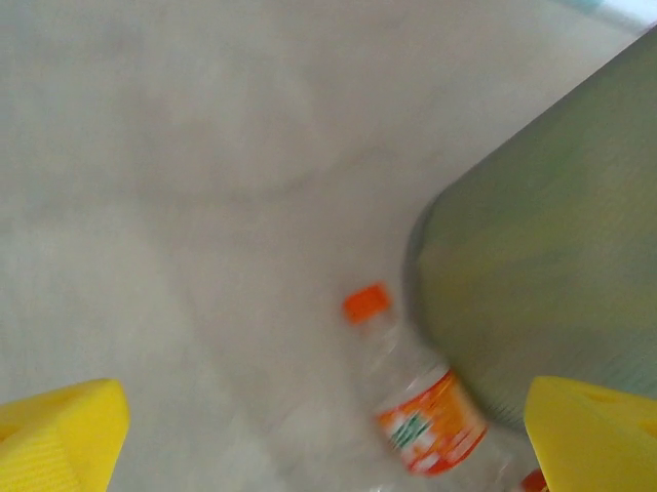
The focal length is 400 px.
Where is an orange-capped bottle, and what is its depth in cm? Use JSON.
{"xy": [426, 410], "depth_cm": 22.8}
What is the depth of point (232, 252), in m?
0.27
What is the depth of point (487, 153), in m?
0.37
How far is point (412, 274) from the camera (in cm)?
30.3
